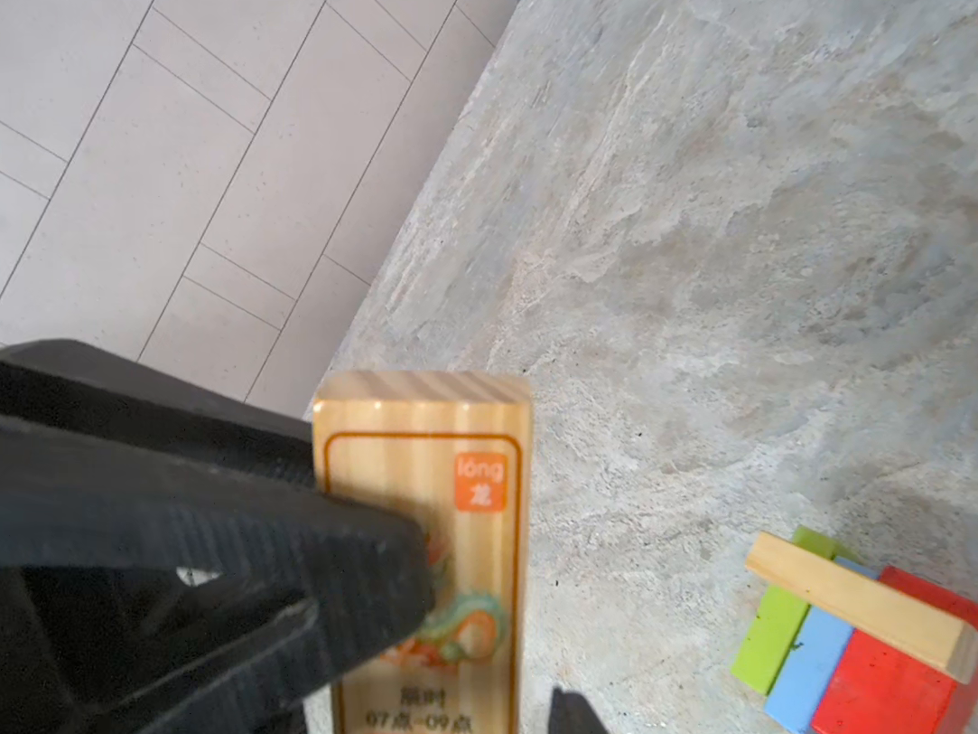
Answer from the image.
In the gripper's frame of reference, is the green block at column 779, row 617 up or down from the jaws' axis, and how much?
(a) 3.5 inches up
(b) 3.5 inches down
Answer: b
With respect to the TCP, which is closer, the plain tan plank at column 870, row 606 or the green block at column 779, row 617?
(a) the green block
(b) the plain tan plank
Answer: b
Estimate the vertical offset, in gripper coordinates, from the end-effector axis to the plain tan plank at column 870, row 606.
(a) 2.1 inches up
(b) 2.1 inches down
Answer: b
